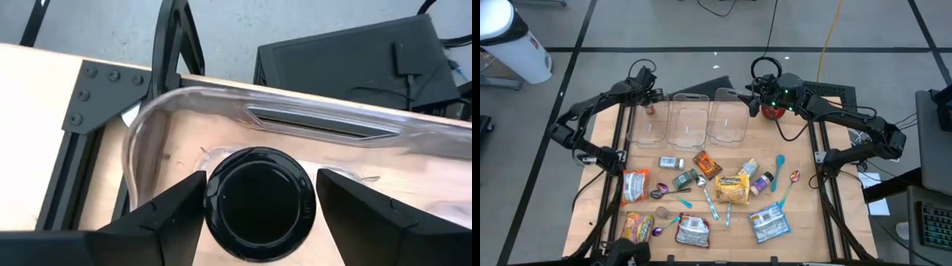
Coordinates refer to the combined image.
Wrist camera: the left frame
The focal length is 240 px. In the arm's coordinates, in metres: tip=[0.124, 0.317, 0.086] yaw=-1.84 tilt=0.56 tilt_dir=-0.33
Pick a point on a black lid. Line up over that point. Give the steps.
Black lid: pixel (259, 203)
Spot straight below the gripper: (259, 177)
Offset right in the image ~ -0.002 m
Offset up in the image ~ -0.011 m
Image right, in the arm's axes = (cos(yaw), sin(yaw)) = (cos(-1.84), sin(-1.84)) = (-0.266, -0.964)
Image up, in the arm's axes = (-sin(yaw), cos(yaw)) = (0.964, -0.266)
Move = offset right * image right + offset up * image up = -0.002 * (-0.266, -0.964) + (-0.011) * (0.964, -0.266) = (-0.010, 0.005) m
Goal = tip + move = (0.124, 0.317) + (-0.010, 0.005) = (0.114, 0.322) m
Distance to move = sqrt((-0.010)**2 + 0.005**2) = 0.011 m
Already lined up (within 0.02 m)? 0.011 < 0.02, so yes
